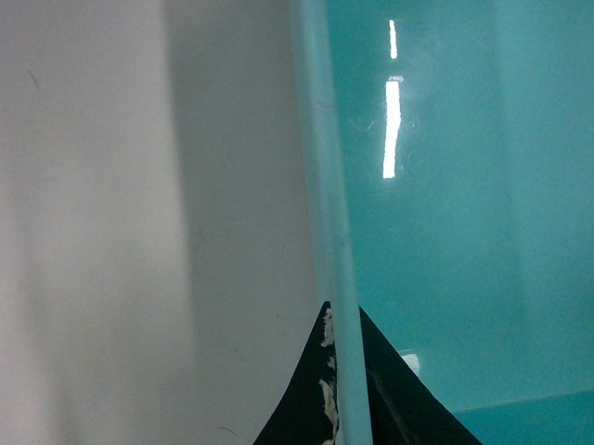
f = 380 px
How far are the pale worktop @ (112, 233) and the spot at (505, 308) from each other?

16.9 cm

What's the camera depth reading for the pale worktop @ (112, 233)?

15.3 cm, roughly.

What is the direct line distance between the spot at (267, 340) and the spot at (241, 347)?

Best guess: 1.1 cm.

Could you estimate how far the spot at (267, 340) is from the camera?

Maybe 15.9 cm.

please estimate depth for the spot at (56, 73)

Looks like 15.0 cm.

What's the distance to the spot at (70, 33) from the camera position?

About 15.1 cm.

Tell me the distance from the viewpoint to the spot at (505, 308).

16.4 cm or so.

